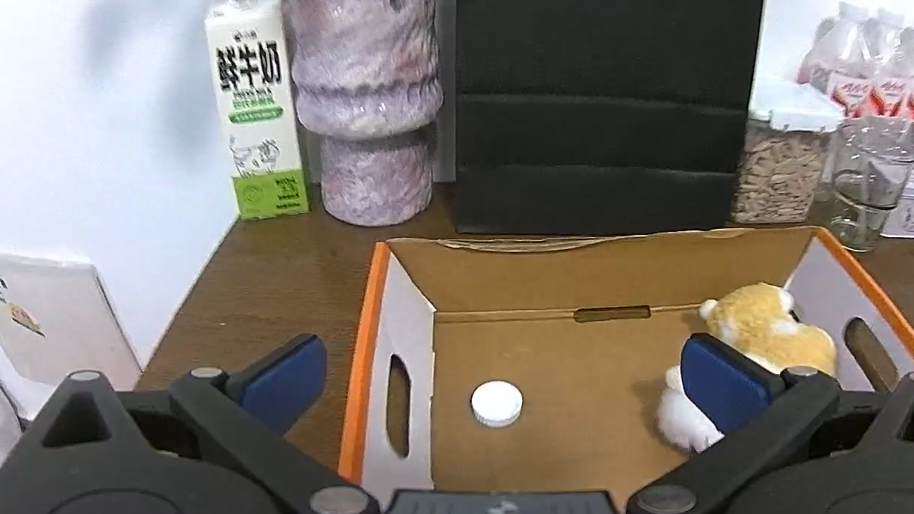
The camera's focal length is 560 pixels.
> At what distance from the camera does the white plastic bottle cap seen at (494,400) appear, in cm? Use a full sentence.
The distance from the camera to the white plastic bottle cap seen at (494,400) is 32.7cm.
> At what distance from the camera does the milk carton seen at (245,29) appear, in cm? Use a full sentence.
The distance from the camera to the milk carton seen at (245,29) is 43.7cm.
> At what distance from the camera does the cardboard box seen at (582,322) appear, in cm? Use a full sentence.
The distance from the camera to the cardboard box seen at (582,322) is 40.5cm.
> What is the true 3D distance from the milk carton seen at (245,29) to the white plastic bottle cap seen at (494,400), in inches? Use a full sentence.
Going straight from the milk carton seen at (245,29) to the white plastic bottle cap seen at (494,400) covers 14.5in.
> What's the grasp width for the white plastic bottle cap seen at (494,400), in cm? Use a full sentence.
Side to side, the width of the white plastic bottle cap seen at (494,400) is about 3.1cm.
